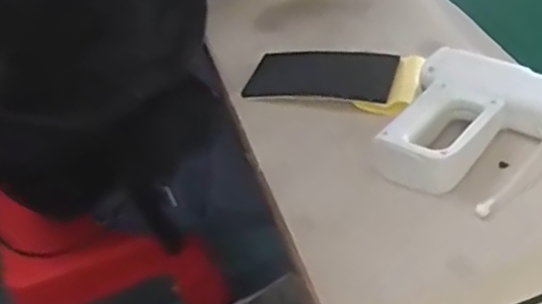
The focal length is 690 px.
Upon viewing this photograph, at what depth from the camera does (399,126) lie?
27.84 inches

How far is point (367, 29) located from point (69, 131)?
45.9 cm

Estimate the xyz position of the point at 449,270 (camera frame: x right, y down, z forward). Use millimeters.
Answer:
(161, 107, 619)

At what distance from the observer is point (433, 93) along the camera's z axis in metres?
0.738

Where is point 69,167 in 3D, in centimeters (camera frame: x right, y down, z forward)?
(-33.1, 2.5, 117.6)

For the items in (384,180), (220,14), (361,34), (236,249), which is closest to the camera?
(384,180)

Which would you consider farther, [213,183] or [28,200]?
[28,200]

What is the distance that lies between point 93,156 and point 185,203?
0.213 metres

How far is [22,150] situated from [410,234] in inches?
26.56

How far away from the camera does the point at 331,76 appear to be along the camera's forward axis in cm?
85.9

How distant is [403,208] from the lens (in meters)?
0.671

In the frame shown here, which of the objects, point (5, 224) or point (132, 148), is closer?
point (5, 224)

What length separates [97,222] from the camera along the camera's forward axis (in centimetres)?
102.7

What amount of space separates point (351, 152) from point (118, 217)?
0.448m

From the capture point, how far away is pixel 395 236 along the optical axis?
25.69 inches

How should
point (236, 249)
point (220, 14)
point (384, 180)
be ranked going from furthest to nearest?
1. point (236, 249)
2. point (220, 14)
3. point (384, 180)

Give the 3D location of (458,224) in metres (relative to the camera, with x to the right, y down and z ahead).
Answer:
(0.180, 0.070, 0.656)

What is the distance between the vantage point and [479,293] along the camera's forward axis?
1.955 feet

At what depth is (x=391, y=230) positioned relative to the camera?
65.9 centimetres

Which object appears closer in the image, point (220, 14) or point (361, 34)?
point (361, 34)

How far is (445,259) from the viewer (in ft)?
2.056

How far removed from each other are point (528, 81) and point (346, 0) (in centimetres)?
36.3

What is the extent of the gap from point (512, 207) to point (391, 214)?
0.118 metres
